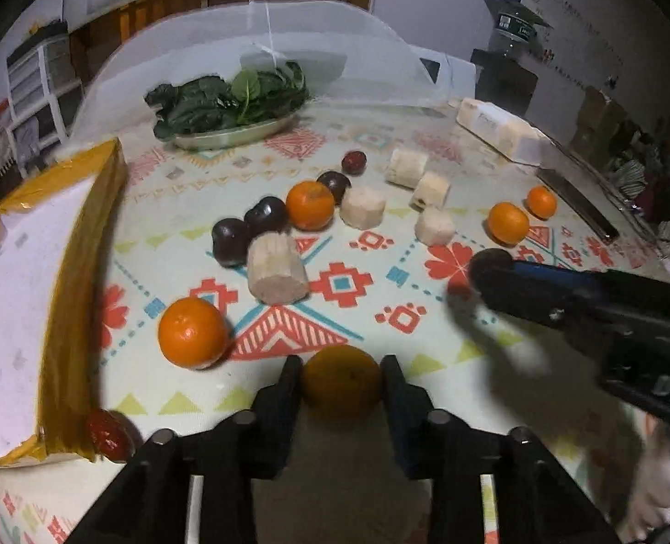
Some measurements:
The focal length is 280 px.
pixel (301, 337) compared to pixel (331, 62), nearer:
pixel (301, 337)
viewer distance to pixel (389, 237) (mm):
194
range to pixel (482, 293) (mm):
111
